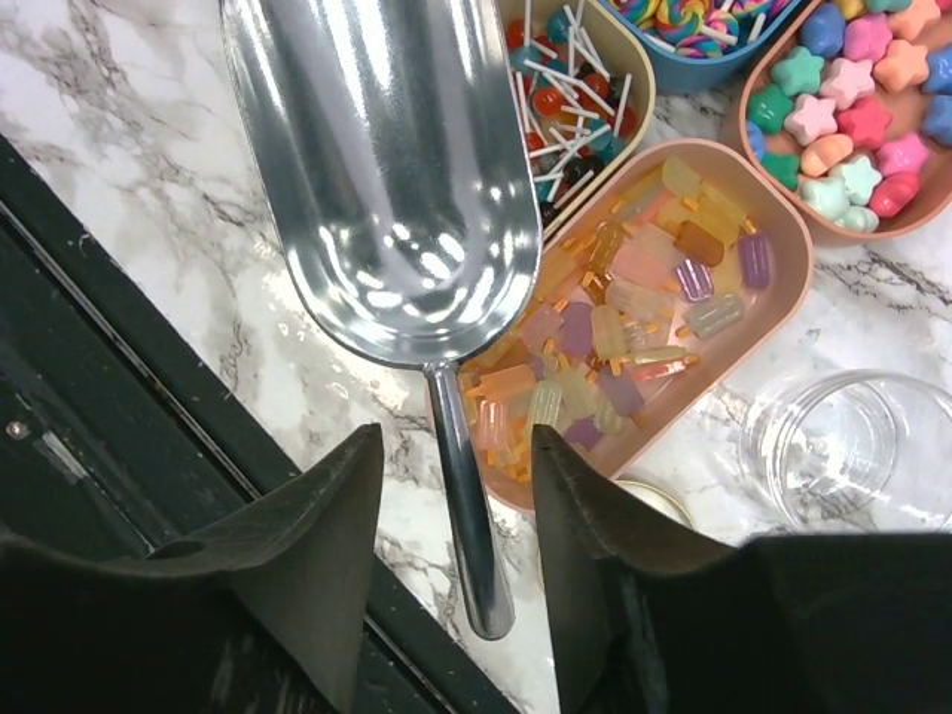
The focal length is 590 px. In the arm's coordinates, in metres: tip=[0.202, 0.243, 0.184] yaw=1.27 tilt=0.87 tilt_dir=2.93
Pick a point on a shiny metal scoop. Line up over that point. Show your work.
Shiny metal scoop: at (378, 112)
Spot straight below the gripper: (456, 437)
Offset right in the picture ≈ -0.012 m
Offset up in the picture ≈ 0.074 m
Picture right, in the arm's axes = (cos(yaw), sin(yaw)) = (cos(1.27), sin(1.27)) = (0.296, 0.955)
Picture up, in the arm's axes = (-sin(yaw), cos(yaw)) = (-0.955, 0.296)
Move = offset right · picture right + offset up · picture up = -0.012 · (0.296, 0.955) + 0.074 · (-0.955, 0.296) = (-0.074, 0.010) m
Goal = tip + move = (0.202, 0.243) + (-0.074, 0.010) = (0.128, 0.253) m
Length of the move = √((-0.074)² + 0.010²) = 0.075 m
Already lined up (within 0.02 m)? 0.075 ≥ 0.02, so no
